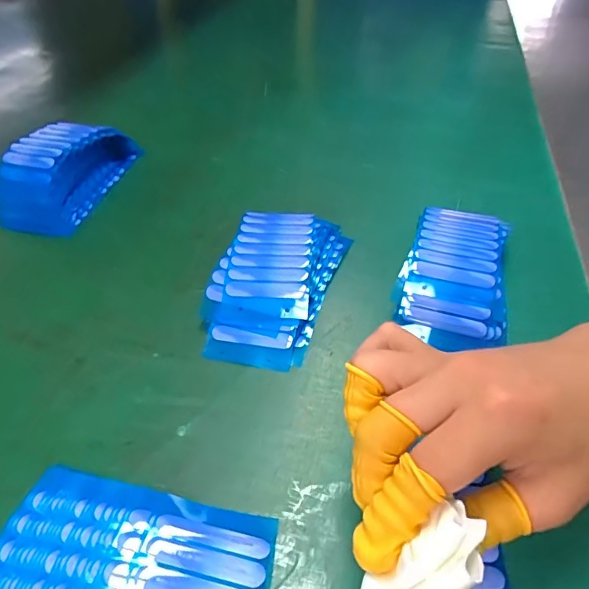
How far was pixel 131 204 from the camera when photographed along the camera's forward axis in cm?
42.6

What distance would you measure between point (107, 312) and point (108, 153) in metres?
0.186

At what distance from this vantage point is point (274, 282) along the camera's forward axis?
0.307m

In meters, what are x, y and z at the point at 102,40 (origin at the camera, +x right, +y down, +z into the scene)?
(-0.544, -0.719, 1.365)

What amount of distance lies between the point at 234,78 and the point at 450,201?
3.484 feet

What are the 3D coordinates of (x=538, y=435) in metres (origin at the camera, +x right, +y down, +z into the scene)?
(0.085, 0.049, 0.166)

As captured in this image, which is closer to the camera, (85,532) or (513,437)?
(513,437)

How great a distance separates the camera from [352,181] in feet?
1.515

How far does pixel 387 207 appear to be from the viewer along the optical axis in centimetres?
43.3

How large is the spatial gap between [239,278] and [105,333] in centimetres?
9.6

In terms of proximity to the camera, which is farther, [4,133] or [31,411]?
[4,133]

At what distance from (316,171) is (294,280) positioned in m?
0.197

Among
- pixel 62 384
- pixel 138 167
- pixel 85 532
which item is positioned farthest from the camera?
pixel 138 167

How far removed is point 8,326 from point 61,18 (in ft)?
4.508

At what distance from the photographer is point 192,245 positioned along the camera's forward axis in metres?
0.385

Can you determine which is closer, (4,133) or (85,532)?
(85,532)

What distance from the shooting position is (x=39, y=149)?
1.290 ft

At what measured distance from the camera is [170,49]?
130.8cm

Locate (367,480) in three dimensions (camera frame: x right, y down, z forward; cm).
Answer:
(2.8, 7.2, 18.2)

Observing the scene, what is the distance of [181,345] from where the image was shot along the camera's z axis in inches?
11.98

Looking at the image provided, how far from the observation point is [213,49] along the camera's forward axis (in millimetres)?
1253

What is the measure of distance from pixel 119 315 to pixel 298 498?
6.96 inches

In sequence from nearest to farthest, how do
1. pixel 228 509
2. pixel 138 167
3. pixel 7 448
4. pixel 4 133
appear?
pixel 228 509, pixel 7 448, pixel 138 167, pixel 4 133
